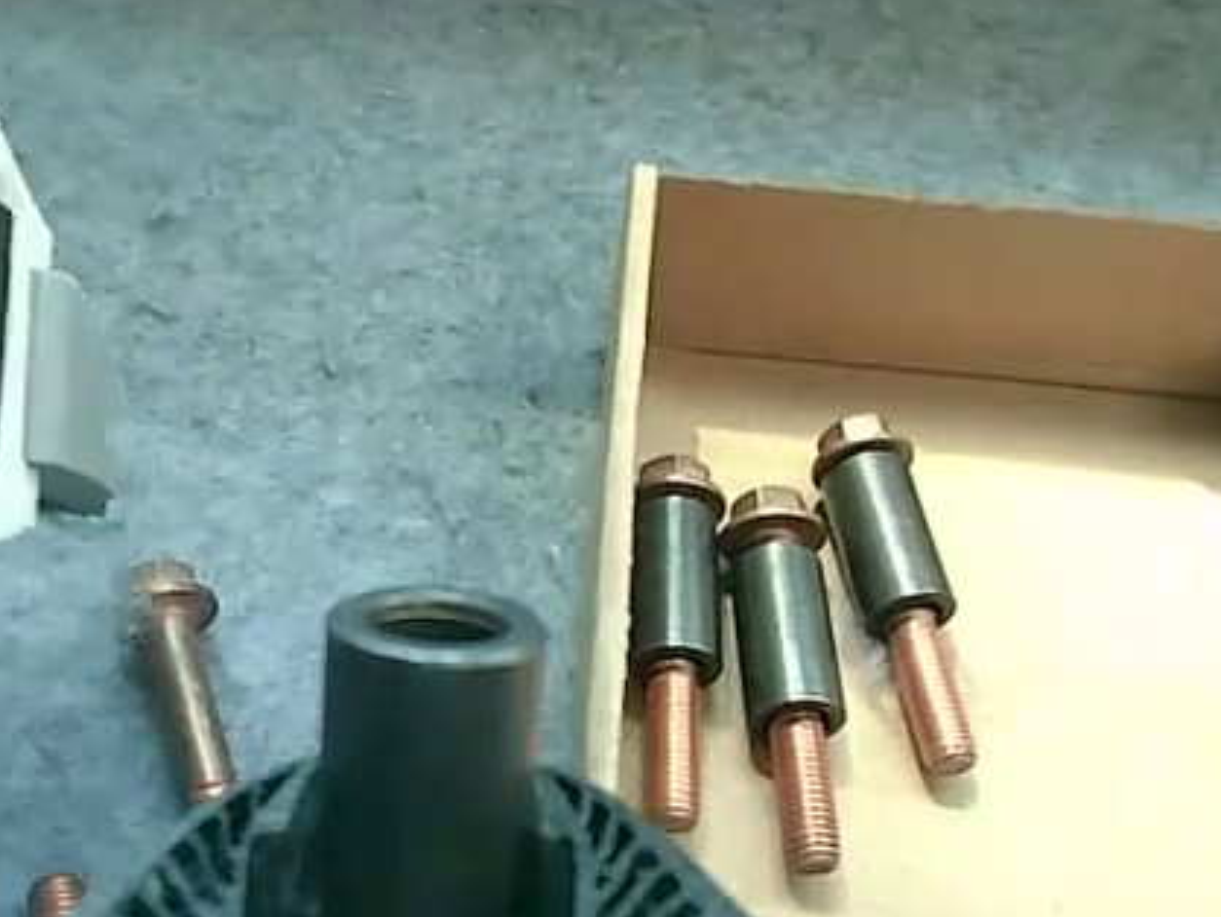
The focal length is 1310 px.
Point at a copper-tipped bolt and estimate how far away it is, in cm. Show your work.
Location: (860, 471)
Edge pixels: (847, 416), (964, 768)
Apparent span = sqrt((964 - 847)^2 + (768 - 416)^2) = 371 px
True span: about 7.4 cm
Distance = focal length * true span / apparent span = 1310 * 7.4 / 371 = 26.1 cm
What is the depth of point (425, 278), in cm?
31.7
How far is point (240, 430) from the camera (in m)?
0.286
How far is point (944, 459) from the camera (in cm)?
28.8
